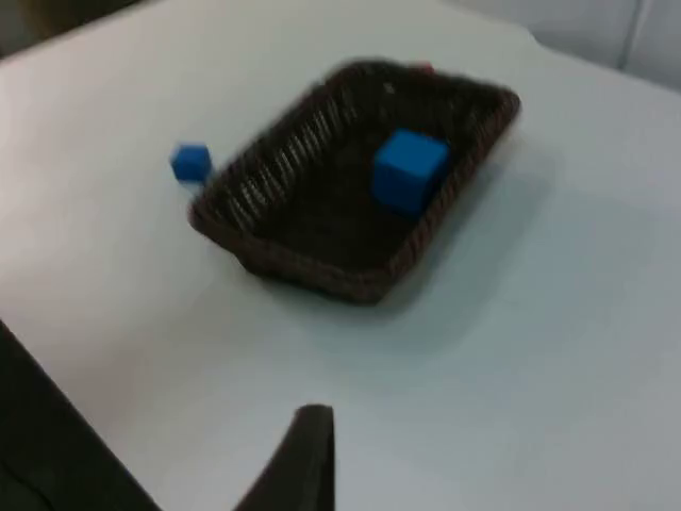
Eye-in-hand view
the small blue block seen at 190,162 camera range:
62.8 cm
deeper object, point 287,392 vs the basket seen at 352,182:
The basket seen at 352,182
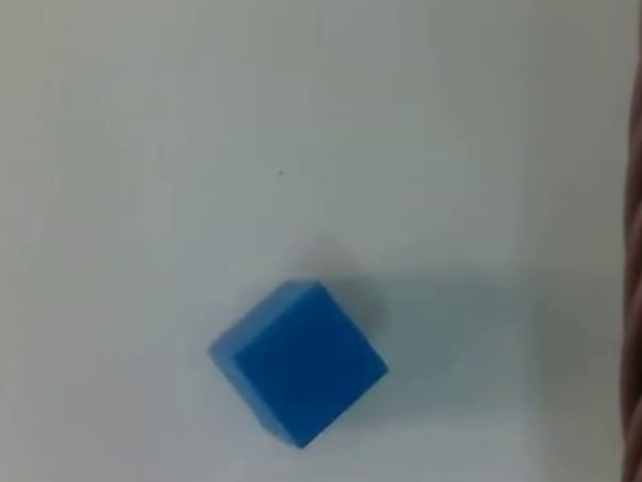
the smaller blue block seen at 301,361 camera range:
26.2 cm
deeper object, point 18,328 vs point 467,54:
Point 467,54
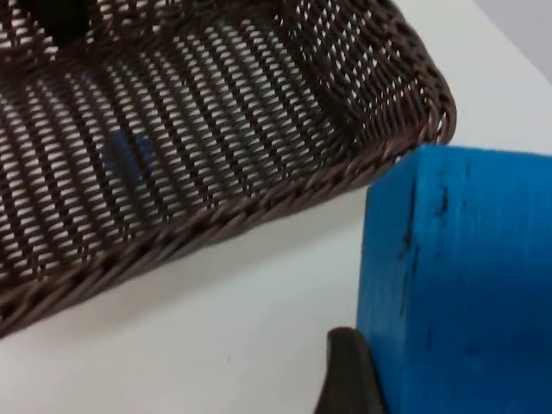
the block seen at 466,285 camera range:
8.8 cm
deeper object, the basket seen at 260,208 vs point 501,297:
The basket seen at 260,208
